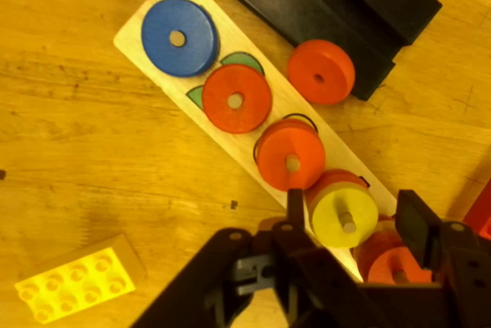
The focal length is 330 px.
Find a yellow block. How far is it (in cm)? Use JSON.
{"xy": [99, 272], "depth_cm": 19.8}
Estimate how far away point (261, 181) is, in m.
0.205
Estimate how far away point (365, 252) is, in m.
0.182
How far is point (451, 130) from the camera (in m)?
0.211
